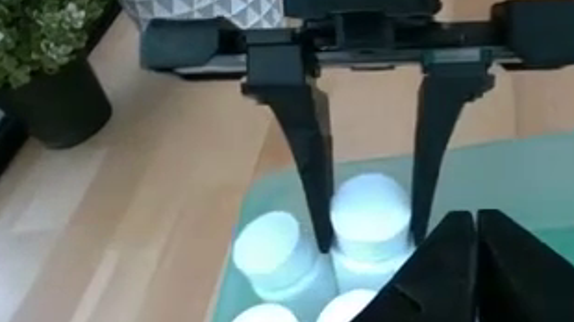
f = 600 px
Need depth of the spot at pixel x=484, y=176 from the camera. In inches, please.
12.1 inches.

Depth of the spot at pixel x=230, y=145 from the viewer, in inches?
19.1 inches.

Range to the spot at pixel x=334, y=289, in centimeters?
29.2 centimeters.

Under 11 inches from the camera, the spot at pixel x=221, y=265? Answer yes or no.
No.

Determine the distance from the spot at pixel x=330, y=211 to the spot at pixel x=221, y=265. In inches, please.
6.0 inches.

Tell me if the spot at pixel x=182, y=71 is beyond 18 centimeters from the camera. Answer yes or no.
Yes.

